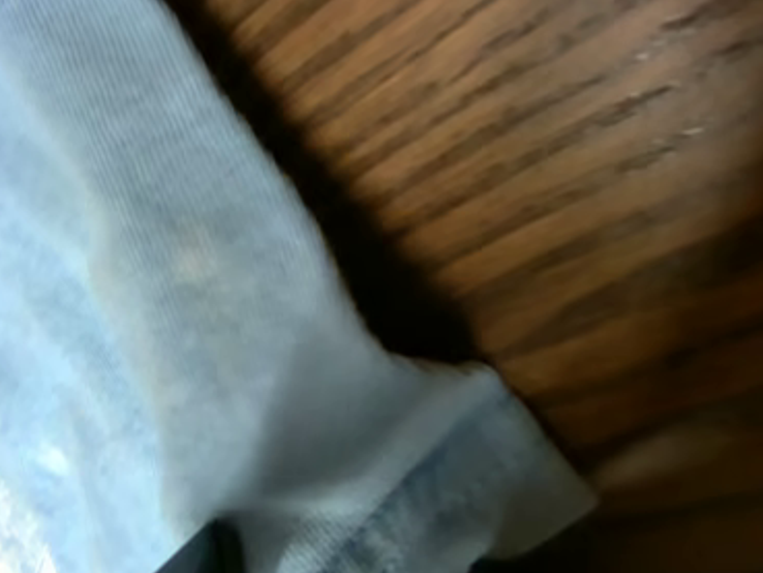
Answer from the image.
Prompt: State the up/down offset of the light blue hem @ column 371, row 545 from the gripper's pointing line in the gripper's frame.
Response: 0.6 centimetres up

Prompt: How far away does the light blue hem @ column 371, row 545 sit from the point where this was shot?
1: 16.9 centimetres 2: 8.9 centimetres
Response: 2

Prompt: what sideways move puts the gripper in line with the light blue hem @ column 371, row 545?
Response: 0.4 centimetres right

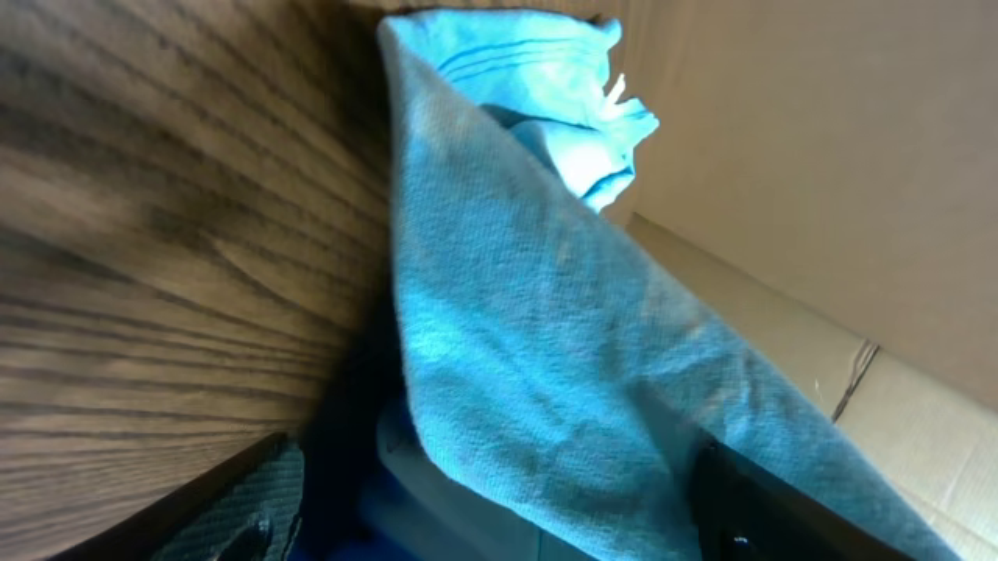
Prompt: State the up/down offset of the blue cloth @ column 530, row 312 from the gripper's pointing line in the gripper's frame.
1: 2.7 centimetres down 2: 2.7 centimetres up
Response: 2

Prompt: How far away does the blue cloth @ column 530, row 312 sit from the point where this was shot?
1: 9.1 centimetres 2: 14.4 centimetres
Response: 1

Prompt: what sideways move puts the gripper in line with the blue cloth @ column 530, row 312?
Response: 0.6 centimetres right

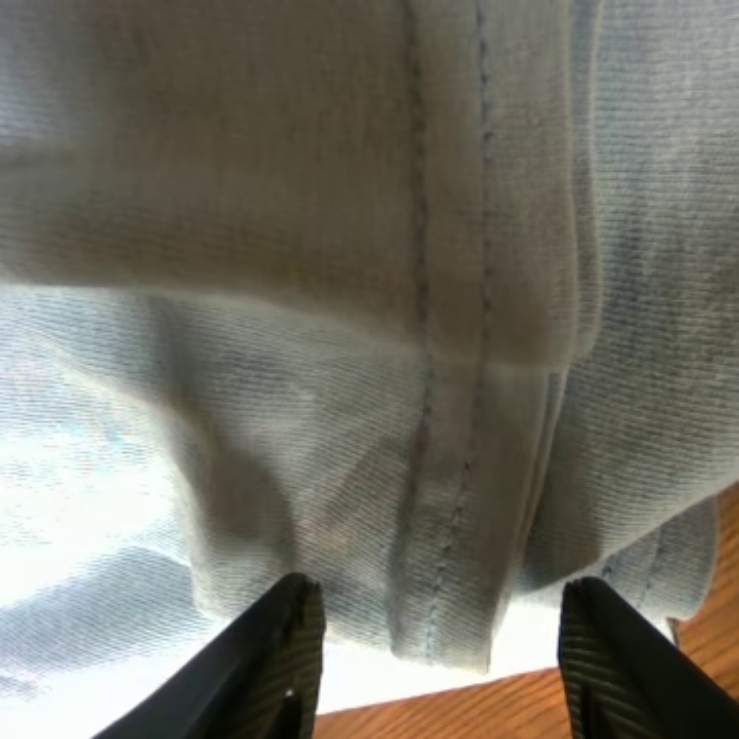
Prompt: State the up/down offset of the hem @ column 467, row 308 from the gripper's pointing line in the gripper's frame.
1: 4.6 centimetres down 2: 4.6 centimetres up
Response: 2

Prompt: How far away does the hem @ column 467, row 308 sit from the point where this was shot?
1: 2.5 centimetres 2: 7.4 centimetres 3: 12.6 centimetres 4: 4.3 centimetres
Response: 2

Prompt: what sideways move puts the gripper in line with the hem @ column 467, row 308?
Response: 0.3 centimetres right

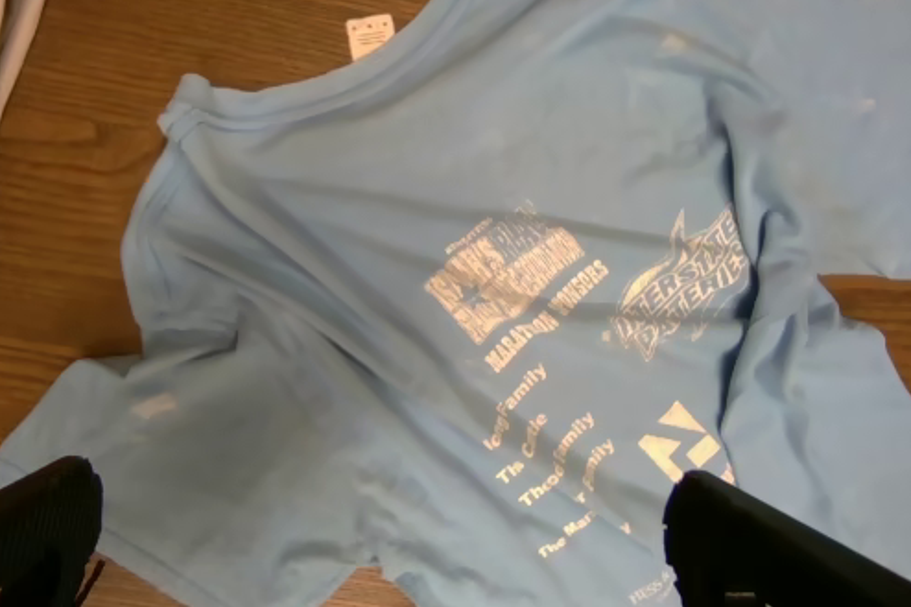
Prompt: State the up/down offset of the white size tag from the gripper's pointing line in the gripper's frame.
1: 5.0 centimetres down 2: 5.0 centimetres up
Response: 2

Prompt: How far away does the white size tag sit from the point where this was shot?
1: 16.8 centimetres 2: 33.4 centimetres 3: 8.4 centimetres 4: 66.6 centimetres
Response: 2

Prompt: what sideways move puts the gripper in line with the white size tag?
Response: 0.9 centimetres left

